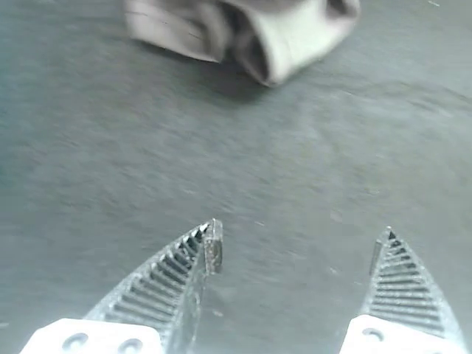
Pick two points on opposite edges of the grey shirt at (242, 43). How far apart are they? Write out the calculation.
Actual size ≈ 11.2 cm
Edges: (147, 43), (339, 43)
Size in pixels = 339 - 147 = 192 px
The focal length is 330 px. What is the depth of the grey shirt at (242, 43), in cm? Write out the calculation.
Depth = focal length · actual size / size in pixels = 330 · 11.2 / 192 = 19.2 cm
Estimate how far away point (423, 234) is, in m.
0.18
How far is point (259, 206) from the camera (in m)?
0.17
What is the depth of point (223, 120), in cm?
17.1
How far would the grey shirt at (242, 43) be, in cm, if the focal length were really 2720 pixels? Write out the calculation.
Depth = focal length · actual size / size in pixels = 2720 · 11.2 / 192 = 158.7 cm
